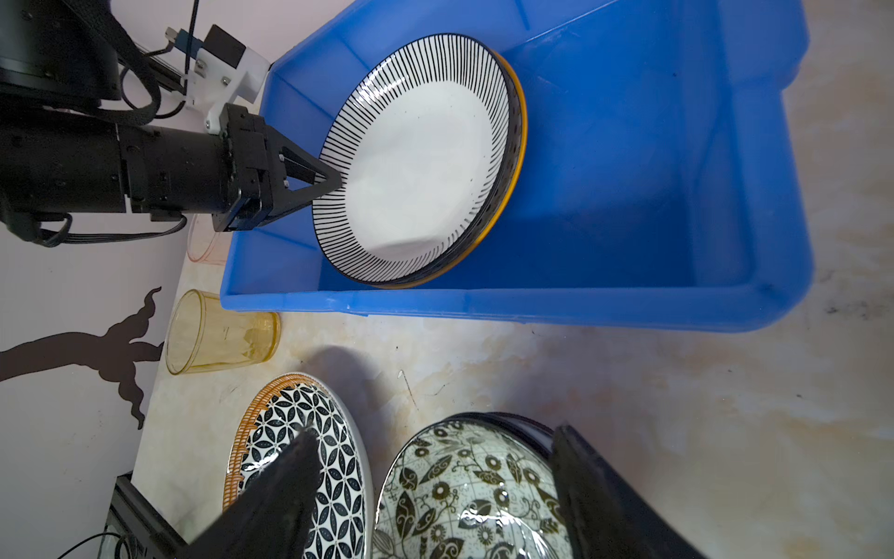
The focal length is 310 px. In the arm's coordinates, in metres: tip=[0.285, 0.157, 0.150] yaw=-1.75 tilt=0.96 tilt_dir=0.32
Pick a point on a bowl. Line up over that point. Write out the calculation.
Bowl: pixel (473, 494)
Spot straight below the gripper: (495, 426)
Error right in the picture: about -0.036 m
Error up in the picture: about -0.038 m
Picture right, in the arm's axes = (cos(yaw), sin(yaw)) = (cos(-1.75), sin(-1.75)) = (-0.178, -0.984)
Picture up, in the arm's axes = (-sin(yaw), cos(yaw)) = (0.984, -0.178)
Move = error right * picture right + error up * picture up = -0.036 * (-0.178, -0.984) + (-0.038) * (0.984, -0.178) = (-0.031, 0.042) m
Target = tip + move = (0.285, 0.157) + (-0.031, 0.042) = (0.254, 0.199) m
Distance to move = sqrt((-0.031)^2 + 0.042^2) = 0.052 m
Lined up to begin with (within 0.02 m)? 0.052 >= 0.02, so no
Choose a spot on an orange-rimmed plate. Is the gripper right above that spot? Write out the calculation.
Orange-rimmed plate: pixel (513, 145)
Spot straight below the gripper: (495, 426)
Error right in the picture: about 0.009 m
Error up in the picture: about 0.155 m
Picture right, in the arm's axes = (cos(yaw), sin(yaw)) = (cos(-1.75), sin(-1.75)) = (-0.178, -0.984)
Picture up, in the arm's axes = (-sin(yaw), cos(yaw)) = (0.984, -0.178)
Move = error right * picture right + error up * picture up = 0.009 * (-0.178, -0.984) + 0.155 * (0.984, -0.178) = (0.151, -0.036) m
Target = tip + move = (0.285, 0.157) + (0.151, -0.036) = (0.436, 0.121) m
Distance to move = sqrt(0.151^2 + (-0.036)^2) = 0.155 m
Lined up (within 0.02 m)? 0.155 >= 0.02, so no
